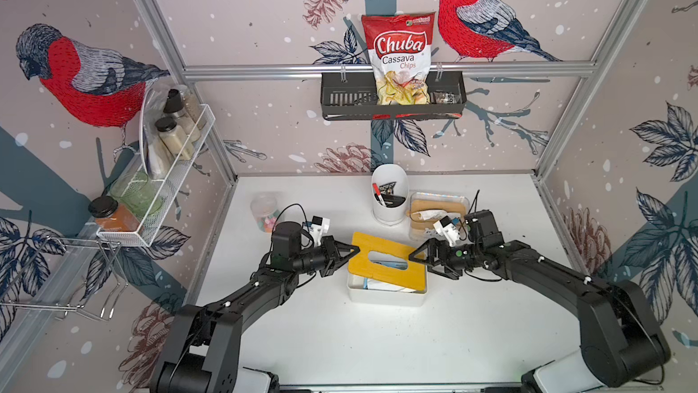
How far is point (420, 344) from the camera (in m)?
0.850
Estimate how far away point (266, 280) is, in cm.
63.9
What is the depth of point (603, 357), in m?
0.453
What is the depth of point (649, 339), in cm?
45.9
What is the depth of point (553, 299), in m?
0.548
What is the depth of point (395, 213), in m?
1.036
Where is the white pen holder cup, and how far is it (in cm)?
(389, 182), 105.1 cm
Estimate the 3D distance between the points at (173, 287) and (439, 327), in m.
0.756
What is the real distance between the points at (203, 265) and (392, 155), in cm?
75.0
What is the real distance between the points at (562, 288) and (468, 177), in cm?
75.1
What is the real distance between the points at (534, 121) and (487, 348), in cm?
76.8
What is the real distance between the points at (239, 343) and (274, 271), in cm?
22.5
